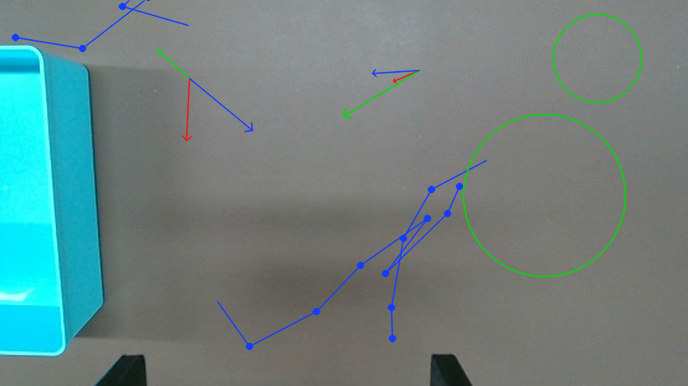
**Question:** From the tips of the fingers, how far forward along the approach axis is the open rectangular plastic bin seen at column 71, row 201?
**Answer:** 35.5 centimetres

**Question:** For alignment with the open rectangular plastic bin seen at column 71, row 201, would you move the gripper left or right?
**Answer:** left

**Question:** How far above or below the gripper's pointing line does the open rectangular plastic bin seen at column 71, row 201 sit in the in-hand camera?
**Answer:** up by 0.8 centimetres

